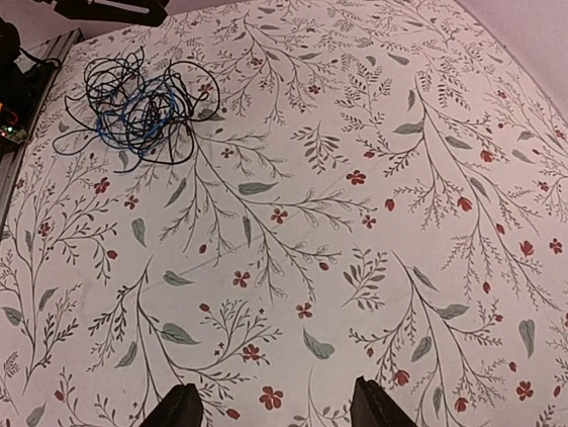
### How far does point 473,12 sit from point 545,319?
A: 6.6 in B: 22.1 in C: 12.1 in
B: 22.1 in

### How far does point 510,387 sit from point 552,266?
A: 2.3 in B: 4.8 in C: 19.9 in D: 9.8 in
B: 4.8 in

### How far does point 281,75 sit from point 524,403?
A: 16.1 in B: 9.5 in
A: 16.1 in

